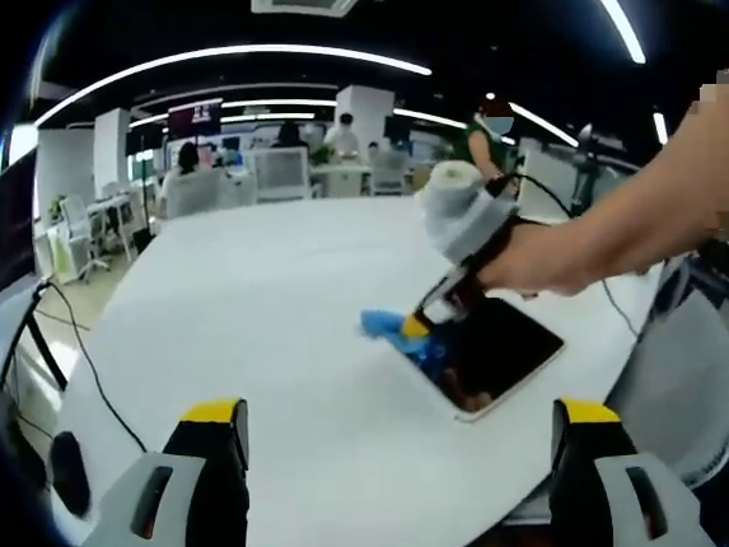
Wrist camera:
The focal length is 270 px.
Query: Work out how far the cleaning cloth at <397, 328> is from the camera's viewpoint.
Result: 32.9 centimeters.
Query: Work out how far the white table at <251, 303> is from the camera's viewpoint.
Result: 39.6 centimeters.
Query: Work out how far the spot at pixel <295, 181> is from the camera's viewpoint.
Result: 195.9 centimeters.
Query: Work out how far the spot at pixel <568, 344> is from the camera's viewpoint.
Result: 31.5 centimeters.
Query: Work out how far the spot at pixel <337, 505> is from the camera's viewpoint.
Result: 14.6 centimeters.
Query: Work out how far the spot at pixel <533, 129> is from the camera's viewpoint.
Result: 449.7 centimeters.
